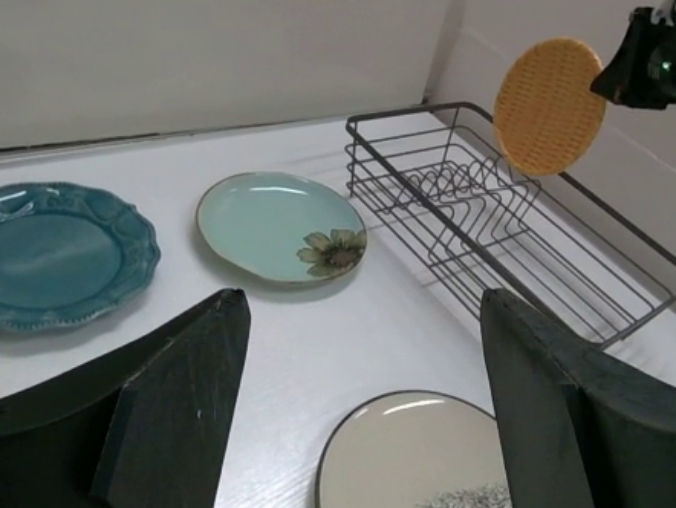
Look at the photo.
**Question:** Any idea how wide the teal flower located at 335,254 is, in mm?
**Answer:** 76

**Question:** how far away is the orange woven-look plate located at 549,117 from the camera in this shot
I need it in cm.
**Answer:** 72.5

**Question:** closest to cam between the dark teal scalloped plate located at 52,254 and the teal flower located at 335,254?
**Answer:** dark teal scalloped plate

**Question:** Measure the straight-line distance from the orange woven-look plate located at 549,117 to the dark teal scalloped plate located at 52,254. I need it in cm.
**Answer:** 56.7

